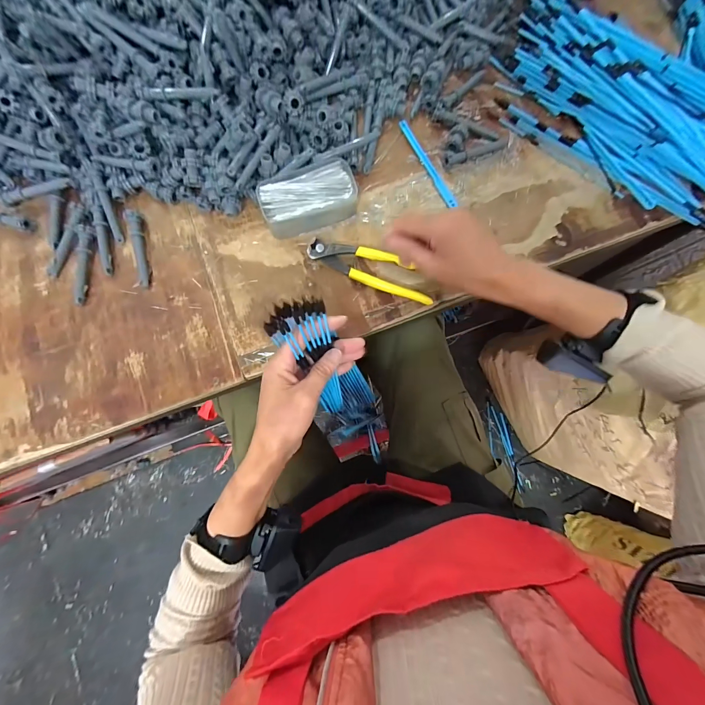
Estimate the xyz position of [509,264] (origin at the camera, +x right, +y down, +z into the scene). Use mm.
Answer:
(149, -83, 304)

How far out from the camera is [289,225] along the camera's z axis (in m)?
0.395

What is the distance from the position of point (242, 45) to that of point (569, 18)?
0.413 m

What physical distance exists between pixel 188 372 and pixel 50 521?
1.238 m

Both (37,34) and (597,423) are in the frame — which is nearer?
(37,34)

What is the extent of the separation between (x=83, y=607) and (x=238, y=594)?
120.0cm

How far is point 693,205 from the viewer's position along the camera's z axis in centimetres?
42.0

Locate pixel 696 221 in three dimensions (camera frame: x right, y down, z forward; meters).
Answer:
(0.458, -0.175, 0.429)

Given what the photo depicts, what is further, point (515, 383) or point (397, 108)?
point (515, 383)

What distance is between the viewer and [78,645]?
41.01 inches

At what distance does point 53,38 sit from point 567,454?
3.782ft

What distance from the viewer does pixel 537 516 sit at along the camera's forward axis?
46.7cm

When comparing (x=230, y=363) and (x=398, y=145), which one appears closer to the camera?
(x=230, y=363)

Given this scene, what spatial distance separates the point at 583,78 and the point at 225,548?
0.704 metres

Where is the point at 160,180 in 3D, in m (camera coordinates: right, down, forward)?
(-0.238, -0.214, 0.400)

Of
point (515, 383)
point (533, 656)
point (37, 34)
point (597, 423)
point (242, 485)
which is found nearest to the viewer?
point (533, 656)

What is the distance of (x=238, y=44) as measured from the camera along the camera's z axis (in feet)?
1.273

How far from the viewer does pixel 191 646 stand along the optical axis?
0.977 feet

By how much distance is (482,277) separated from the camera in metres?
0.319

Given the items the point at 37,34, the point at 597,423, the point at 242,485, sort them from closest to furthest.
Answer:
the point at 242,485
the point at 37,34
the point at 597,423

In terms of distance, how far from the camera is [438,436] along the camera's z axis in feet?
1.549

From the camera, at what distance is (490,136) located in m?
0.453

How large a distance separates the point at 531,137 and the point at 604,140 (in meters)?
0.096
